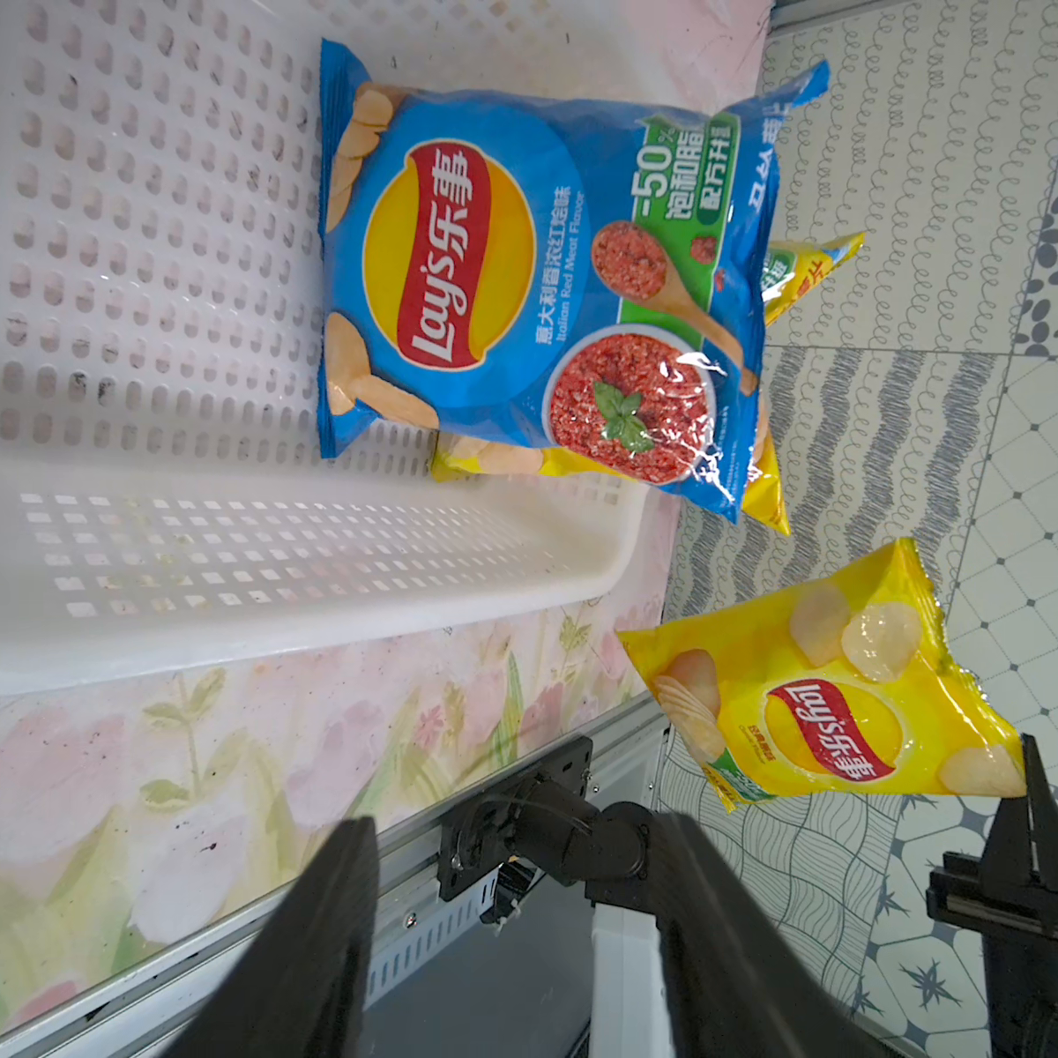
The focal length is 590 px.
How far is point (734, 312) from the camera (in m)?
0.224
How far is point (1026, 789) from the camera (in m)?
0.335
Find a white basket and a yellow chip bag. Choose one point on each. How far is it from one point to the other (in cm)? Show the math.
White basket: at (35, 248), depth ≈ 21.0 cm
Yellow chip bag: at (811, 689), depth ≈ 33.2 cm
Gap across the image ≈ 38.0 cm
Depth gap = 33.2 − 21.0 = 12.2 cm
Total distance = √(gap across the image² + depth gap²) = √(38.0² + 12.2²) = 39.9 cm
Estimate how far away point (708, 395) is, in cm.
23.0
